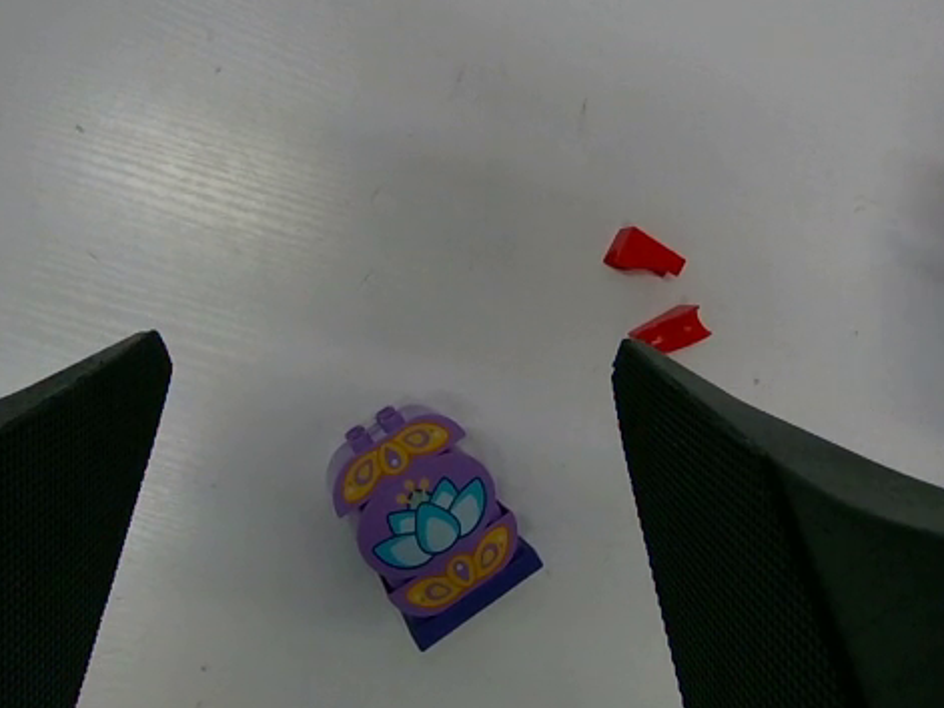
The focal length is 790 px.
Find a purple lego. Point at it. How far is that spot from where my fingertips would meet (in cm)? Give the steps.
Where the fingertips would meet: at (386, 349), depth ~ 14.9 cm
Purple lego: at (445, 550), depth ~ 32.9 cm
Forward = object depth - fingertip depth = 32.9 - 14.9 = 18.0 cm
Right of the fingertips ~ 1.8 cm
Down from the fingertips ~ 10.6 cm
Total distance = sqrt(forward**2 + right**2 + down**2) = sqrt(18.0**2 + 1.8**2 + 10.6**2) = 21.0 cm
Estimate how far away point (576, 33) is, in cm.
38.5
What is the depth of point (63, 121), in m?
0.338
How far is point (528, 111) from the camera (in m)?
0.379
